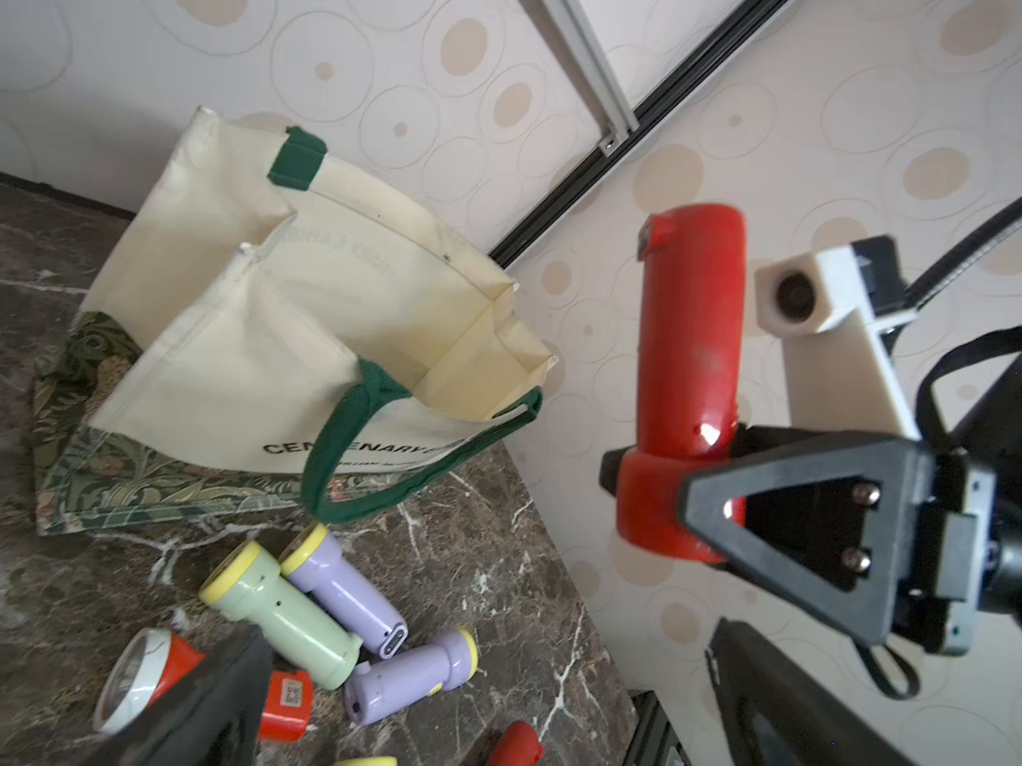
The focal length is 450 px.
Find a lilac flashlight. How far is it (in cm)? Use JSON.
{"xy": [316, 566], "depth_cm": 35.3}
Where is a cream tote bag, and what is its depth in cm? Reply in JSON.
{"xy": [302, 354], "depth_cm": 21.5}
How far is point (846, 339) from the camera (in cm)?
18.4
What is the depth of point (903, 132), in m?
0.55
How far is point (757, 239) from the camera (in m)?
0.63
